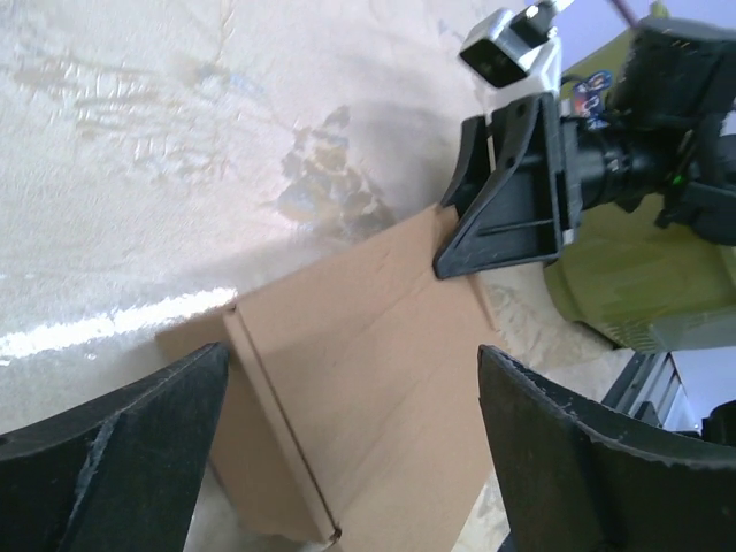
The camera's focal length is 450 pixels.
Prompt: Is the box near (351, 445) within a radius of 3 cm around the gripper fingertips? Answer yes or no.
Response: no

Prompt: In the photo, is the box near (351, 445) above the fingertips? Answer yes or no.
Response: no

